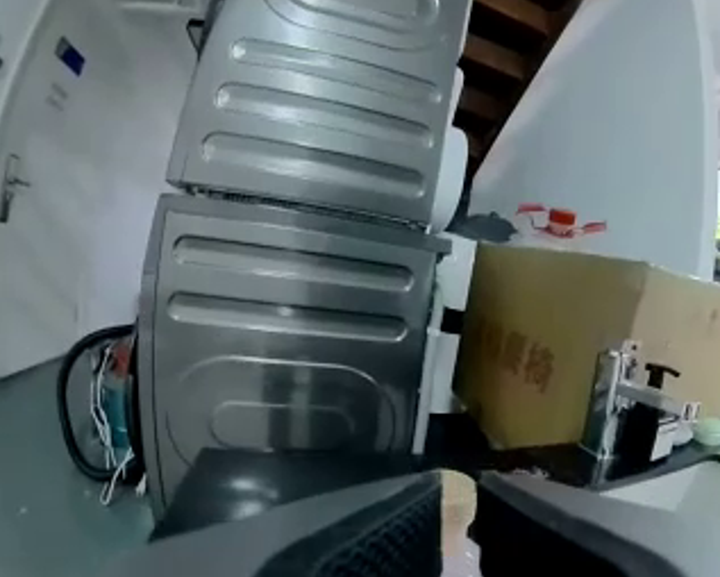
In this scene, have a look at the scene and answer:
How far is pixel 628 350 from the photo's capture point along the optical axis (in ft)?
1.12

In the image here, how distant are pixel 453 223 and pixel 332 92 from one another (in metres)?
0.83

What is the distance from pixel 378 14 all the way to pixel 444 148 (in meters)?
0.30

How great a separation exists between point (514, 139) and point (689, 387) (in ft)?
5.98

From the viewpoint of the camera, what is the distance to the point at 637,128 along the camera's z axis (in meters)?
0.92

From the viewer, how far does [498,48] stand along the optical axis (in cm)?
145.8

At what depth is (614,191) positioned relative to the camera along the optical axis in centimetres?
102.2

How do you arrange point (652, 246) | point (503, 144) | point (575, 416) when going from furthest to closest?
point (503, 144) > point (652, 246) > point (575, 416)

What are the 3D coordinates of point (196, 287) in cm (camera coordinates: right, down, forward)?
(-27.3, -0.3, 58.1)

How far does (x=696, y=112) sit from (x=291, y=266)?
1.24 meters

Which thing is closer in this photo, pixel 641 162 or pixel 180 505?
pixel 180 505

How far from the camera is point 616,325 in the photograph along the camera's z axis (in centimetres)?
41.5

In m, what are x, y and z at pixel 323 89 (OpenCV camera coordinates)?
(-0.078, -0.349, 0.583)

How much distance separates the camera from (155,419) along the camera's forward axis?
22.95 inches

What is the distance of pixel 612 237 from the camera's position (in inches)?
40.05

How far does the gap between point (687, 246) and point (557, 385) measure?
2.294 feet

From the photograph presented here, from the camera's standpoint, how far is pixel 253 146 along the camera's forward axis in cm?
57.7

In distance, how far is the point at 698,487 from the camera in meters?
0.30

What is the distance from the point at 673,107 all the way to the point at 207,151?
1.33m

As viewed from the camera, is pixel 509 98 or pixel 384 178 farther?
pixel 509 98

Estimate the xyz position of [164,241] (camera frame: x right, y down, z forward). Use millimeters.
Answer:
(-327, -77, 571)

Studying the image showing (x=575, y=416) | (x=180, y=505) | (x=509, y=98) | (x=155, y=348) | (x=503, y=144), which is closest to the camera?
(x=180, y=505)

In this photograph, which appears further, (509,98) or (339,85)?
(509,98)
